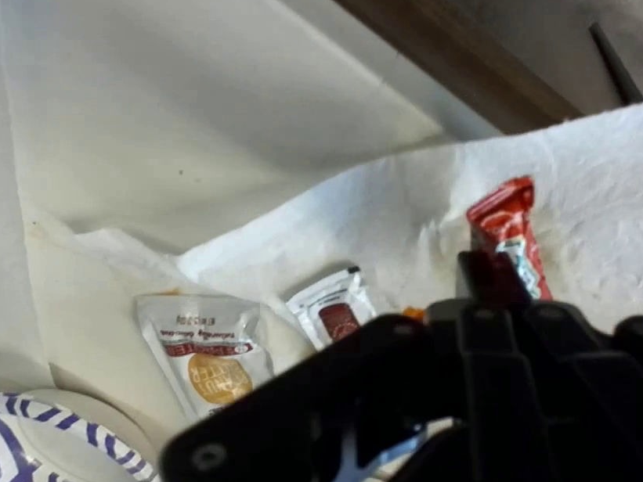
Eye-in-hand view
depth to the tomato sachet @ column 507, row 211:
156 mm
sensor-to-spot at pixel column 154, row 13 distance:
221 mm
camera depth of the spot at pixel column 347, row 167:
236 mm
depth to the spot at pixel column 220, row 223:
268 mm
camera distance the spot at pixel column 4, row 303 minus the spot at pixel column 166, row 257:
51 mm
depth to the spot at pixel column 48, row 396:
342 mm
